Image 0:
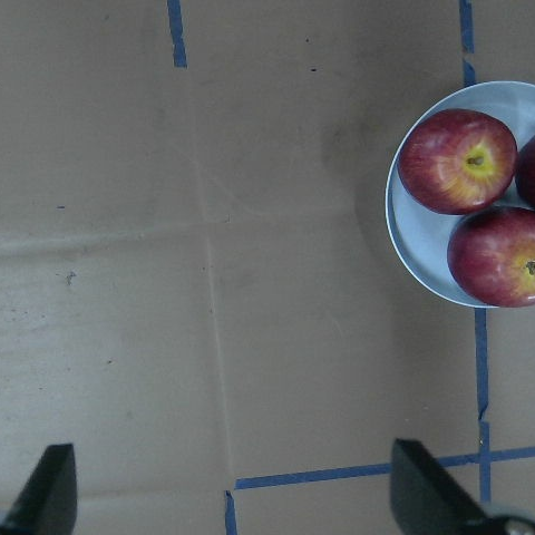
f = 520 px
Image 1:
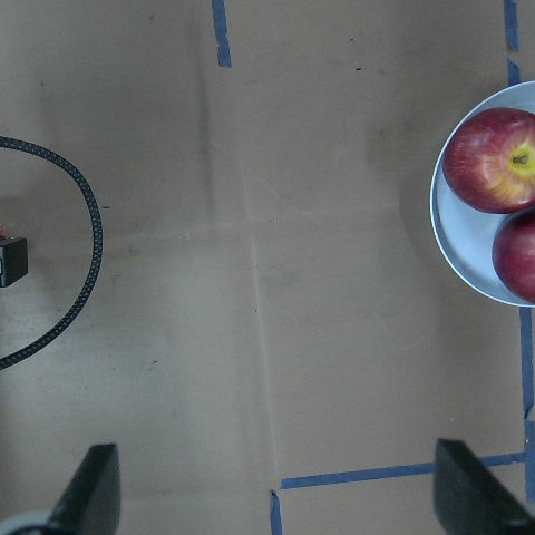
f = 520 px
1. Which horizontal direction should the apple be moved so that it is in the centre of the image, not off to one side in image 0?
left
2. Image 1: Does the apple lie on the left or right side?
right
